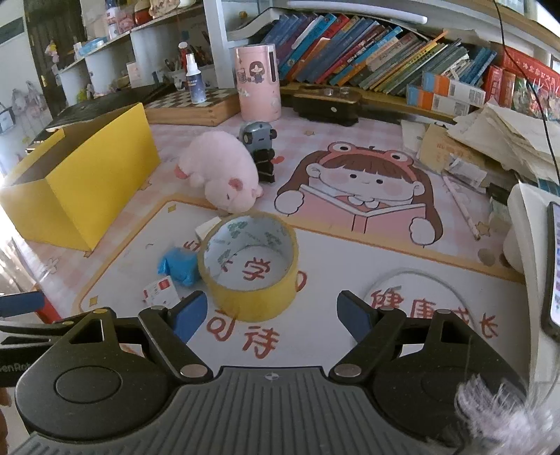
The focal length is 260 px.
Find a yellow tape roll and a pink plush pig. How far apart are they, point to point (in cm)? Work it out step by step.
Yellow tape roll: pixel (249, 266), depth: about 24.8 cm
Pink plush pig: pixel (222, 173), depth: about 26.8 cm
Difference in the image plane: about 9.9 cm
Depth difference = 26.8 - 24.8 = 2.0 cm
Distance = sqrt(difference in the image plane^2 + depth difference^2) = sqrt(9.9^2 + 2.0^2) = 10.1 cm
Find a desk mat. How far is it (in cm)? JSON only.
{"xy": [350, 266], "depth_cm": 23.6}
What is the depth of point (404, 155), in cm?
37.1
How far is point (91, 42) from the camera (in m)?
0.72
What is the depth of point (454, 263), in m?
0.22
